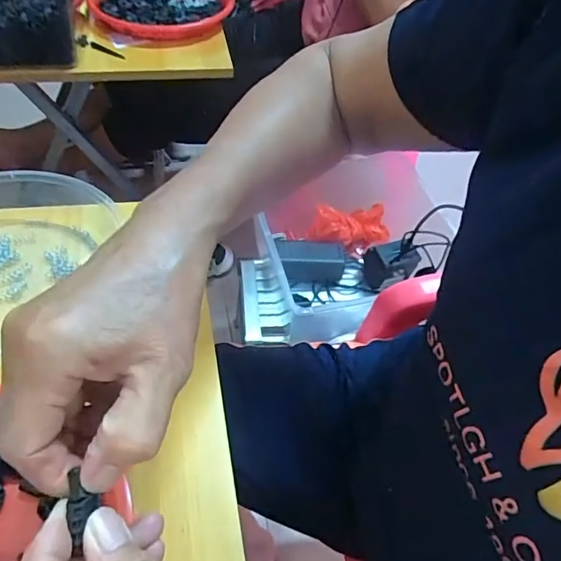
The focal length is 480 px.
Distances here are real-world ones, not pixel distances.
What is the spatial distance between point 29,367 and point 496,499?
0.21 meters

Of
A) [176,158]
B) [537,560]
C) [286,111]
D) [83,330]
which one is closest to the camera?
[83,330]

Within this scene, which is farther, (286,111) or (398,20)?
(286,111)

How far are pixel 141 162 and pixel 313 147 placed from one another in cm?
104.6

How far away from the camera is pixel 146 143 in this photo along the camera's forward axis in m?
1.17

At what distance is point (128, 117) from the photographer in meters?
1.07

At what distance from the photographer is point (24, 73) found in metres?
0.67

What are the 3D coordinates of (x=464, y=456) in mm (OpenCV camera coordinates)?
(91, 87, 246)

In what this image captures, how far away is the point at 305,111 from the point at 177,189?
0.432ft

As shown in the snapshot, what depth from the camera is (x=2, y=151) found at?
1028 millimetres

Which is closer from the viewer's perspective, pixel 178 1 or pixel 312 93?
pixel 312 93

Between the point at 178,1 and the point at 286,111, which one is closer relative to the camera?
the point at 286,111

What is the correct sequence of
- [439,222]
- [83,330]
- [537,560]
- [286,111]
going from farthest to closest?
[439,222] > [286,111] > [537,560] > [83,330]

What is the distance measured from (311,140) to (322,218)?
1.745 feet

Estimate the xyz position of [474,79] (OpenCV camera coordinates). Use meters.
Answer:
(0.104, -0.108, 0.263)

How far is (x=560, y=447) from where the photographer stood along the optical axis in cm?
20.2

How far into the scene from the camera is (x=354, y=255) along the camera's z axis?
2.932 feet

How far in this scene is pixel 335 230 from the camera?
837mm

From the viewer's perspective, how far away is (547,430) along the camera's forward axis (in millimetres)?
207

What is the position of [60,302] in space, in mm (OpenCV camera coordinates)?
(-88, 9, 189)

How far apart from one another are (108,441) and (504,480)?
0.568ft

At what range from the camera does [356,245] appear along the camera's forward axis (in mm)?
878

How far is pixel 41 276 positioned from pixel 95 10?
1.920 feet
